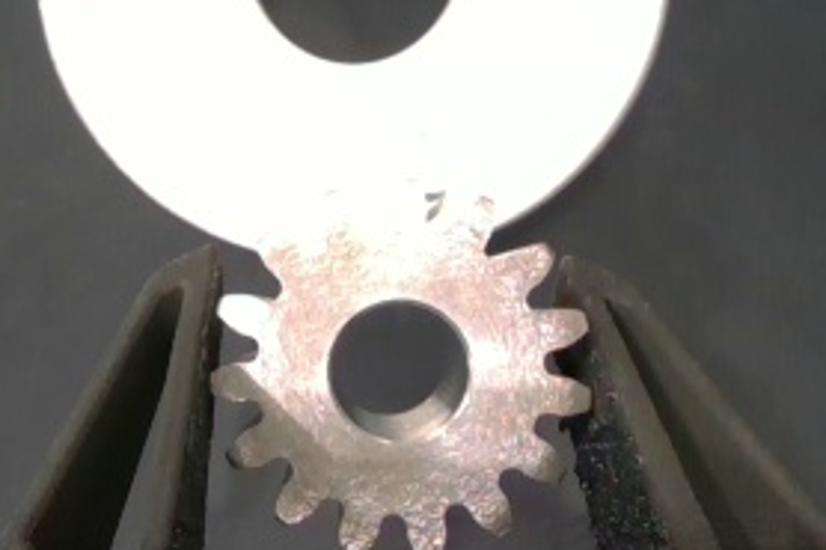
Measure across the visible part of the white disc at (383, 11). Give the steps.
Actual span: about 13.8 cm
Endpoints: (43, 11), (661, 11)
Span in pixels = 661 - 43 = 618 px
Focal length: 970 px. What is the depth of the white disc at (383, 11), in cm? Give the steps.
Distance = focal length * actual span / span in pixels = 970 * 13.8 / 618 = 21.7 cm
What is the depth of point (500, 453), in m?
0.104
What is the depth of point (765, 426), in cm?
22.2
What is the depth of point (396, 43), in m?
0.222
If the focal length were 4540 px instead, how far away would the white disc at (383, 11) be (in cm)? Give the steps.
Distance = focal length * actual span / span in pixels = 4540 * 13.8 / 618 = 101.4 cm
